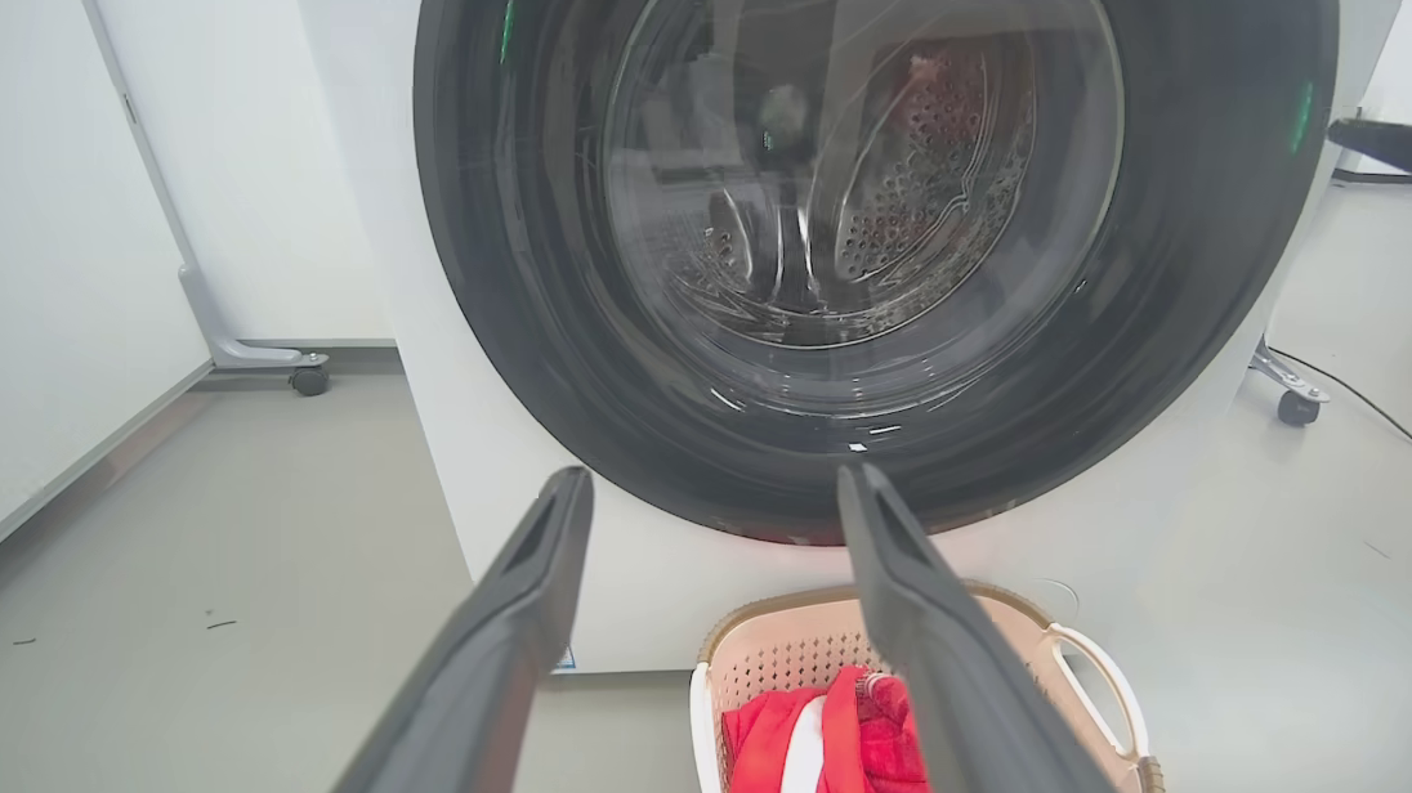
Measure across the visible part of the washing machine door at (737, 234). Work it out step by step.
Physical size ≈ 45.2 cm
Edge pixels: (432, 234), (1290, 234)
Size in pixels = 1290 − 432 = 858 px
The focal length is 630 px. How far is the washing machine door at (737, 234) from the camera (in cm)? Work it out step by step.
Depth = focal length × physical size / size in pixels = 630 × 45.2 / 858 = 33.2 cm
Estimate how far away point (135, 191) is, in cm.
88.1
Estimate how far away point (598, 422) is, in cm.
40.1
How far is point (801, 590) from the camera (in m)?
0.503
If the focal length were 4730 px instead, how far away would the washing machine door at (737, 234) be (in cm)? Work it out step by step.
Depth = focal length × physical size / size in pixels = 4730 × 45.2 / 858 = 249.2 cm
